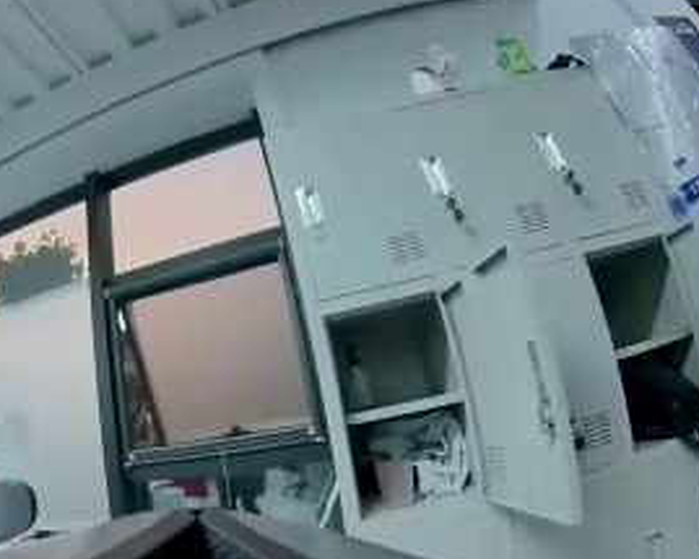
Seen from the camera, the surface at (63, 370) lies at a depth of 1.45 metres.
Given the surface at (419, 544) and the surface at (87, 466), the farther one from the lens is the surface at (87, 466).
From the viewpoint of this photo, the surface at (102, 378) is 1.38 metres away.
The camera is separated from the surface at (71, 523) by 1.23 metres.
